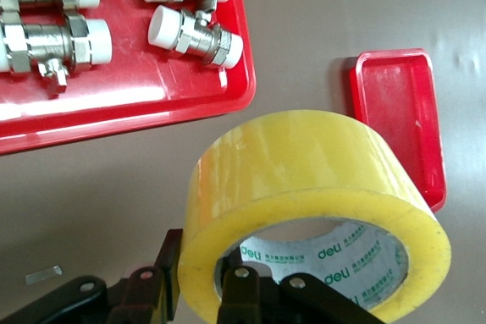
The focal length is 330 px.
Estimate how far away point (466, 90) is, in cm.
86.9
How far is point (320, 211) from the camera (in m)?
0.112
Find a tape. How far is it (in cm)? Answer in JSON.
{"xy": [304, 167], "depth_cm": 11.4}
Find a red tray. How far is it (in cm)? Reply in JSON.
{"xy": [150, 87], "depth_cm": 36.8}
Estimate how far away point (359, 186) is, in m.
0.107
